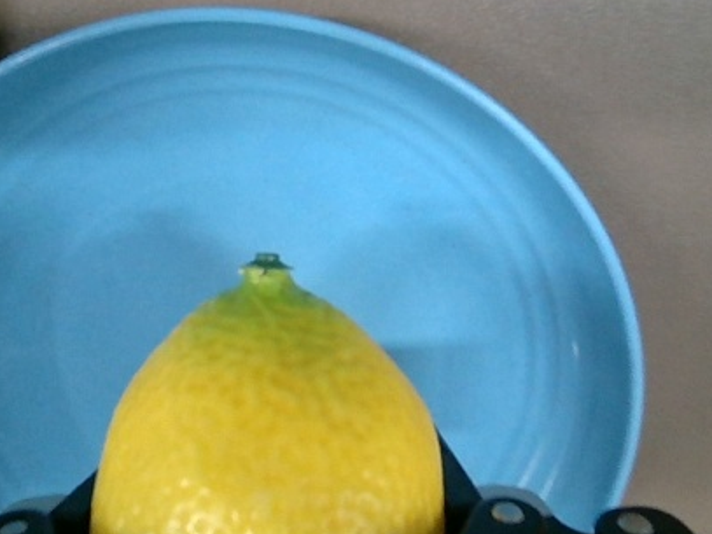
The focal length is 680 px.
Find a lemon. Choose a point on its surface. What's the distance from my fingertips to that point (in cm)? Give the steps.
Where the fingertips would meet: at (288, 440), depth ≈ 16.4 cm
Lemon: at (268, 478), depth ≈ 9.8 cm
Forward = object depth - fingertip depth = 9.8 - 16.4 = -6.6 cm
Right of the fingertips ≈ 0.1 cm
Down from the fingertips ≈ -1.8 cm
Total distance = √(forward² + right² + down²) = √((-6.6)² + 0.1² + (-1.8)²) = 6.8 cm
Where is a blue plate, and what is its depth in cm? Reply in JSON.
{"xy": [93, 186], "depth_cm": 16.8}
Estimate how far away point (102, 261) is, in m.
0.17
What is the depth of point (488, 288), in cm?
17.2
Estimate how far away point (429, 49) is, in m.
0.17
